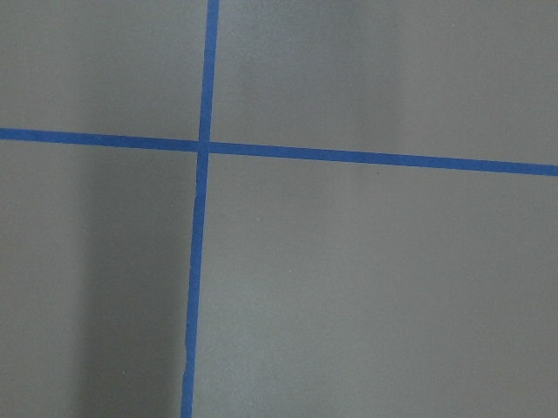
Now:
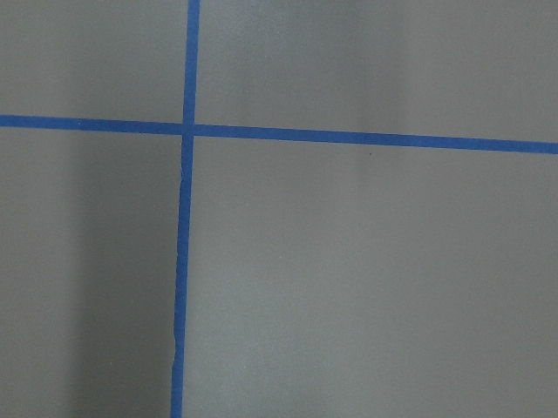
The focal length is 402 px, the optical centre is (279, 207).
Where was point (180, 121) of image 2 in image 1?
[196, 139]
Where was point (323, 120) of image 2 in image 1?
[332, 140]
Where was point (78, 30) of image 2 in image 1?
[100, 50]
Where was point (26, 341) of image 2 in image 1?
[41, 350]
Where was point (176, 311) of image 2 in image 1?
[188, 322]
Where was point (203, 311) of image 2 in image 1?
[214, 322]
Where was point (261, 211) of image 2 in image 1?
[271, 226]
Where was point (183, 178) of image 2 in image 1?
[197, 193]
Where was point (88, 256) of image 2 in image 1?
[104, 267]
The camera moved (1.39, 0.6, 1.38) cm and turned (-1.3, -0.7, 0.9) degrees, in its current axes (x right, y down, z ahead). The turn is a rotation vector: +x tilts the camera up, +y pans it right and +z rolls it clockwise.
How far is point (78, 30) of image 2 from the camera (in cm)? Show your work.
Same point in image 1: (100, 50)
Lens distortion: small
Without the rotation = (100, 50) rotated by (1.3, 0.7, -0.9) degrees = (102, 43)
Disparity in x = 102 - 78 = 24 px
Pixels from centre = 102 - 279 = -177 px
Depth = (focal length × move right - pixels from centre × move ahead) / disparity = (402 × 1.39 - (-177) × 1.38) / 24 = (558.78 - (-244.26)) / 24 = 803.04 / 24 = 33.5 cm
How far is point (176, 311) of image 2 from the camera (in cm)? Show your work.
Same point in image 1: (188, 322)
Lens distortion: small
Without the rotation = (188, 322) rotated by (1.3, 0.7, -0.9) degrees = (195, 313)
Disparity in x = 195 - 176 = 19 px
Pixels from centre = 195 - 279 = -84 px
Depth = (focal length × move right - pixels from centre × move ahead) / disparity = (402 × 1.39 - (-84) × 1.38) / 19 = (558.78 - (-115.92)) / 19 = 674.7 / 19 = 35.5 cm
